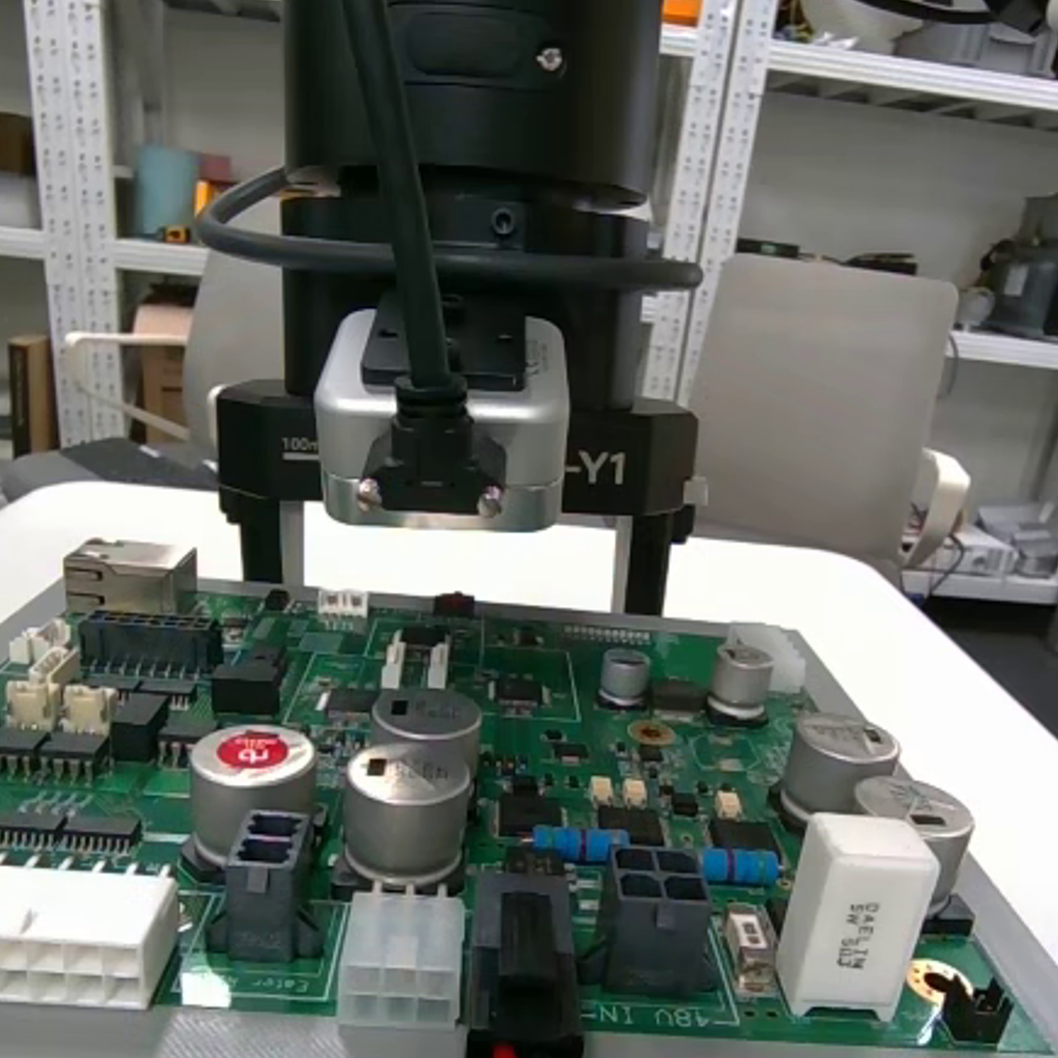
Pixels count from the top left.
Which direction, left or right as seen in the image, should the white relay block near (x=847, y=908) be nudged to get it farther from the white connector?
right
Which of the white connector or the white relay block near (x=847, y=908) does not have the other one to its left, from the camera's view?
the white connector
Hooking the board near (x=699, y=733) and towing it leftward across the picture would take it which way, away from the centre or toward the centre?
toward the centre
